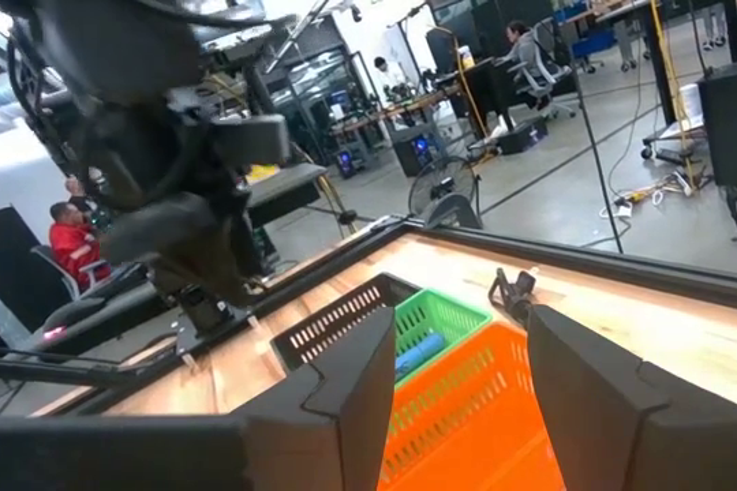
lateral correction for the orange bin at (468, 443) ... Right.
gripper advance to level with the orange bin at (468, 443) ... 150 mm.
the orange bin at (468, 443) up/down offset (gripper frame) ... Down by 186 mm.
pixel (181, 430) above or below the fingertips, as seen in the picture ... Below.
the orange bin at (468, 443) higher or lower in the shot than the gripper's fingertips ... Lower.
